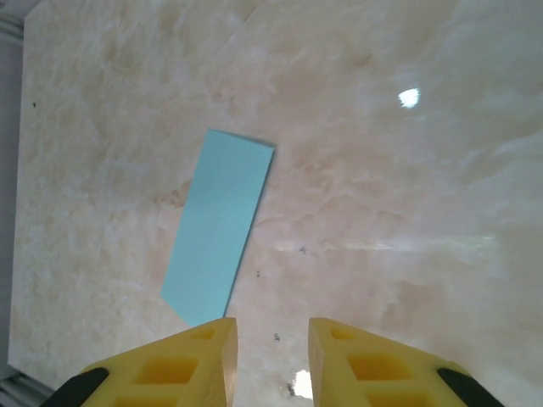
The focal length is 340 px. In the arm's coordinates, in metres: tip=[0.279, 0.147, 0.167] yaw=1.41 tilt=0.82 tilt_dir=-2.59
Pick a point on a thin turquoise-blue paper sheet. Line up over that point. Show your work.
Thin turquoise-blue paper sheet: pixel (232, 165)
Spot straight below the gripper: (407, 286)
Offset right in the image: about -0.149 m
Offset up in the image: about 0.103 m
Image right, in the arm's axes = (cos(yaw), sin(yaw)) = (cos(1.41), sin(1.41)) = (0.160, 0.987)
Image up, in the arm's axes = (-sin(yaw), cos(yaw)) = (-0.987, 0.160)
Move = offset right * image right + offset up * image up = -0.149 * (0.160, 0.987) + 0.103 * (-0.987, 0.160) = (-0.126, -0.131) m
Goal = tip + move = (0.279, 0.147) + (-0.126, -0.131) = (0.153, 0.016) m
Length of the move = sqrt((-0.126)^2 + (-0.131)^2) = 0.182 m
Lined up to begin with (within 0.02 m)? 0.182 >= 0.02, so no
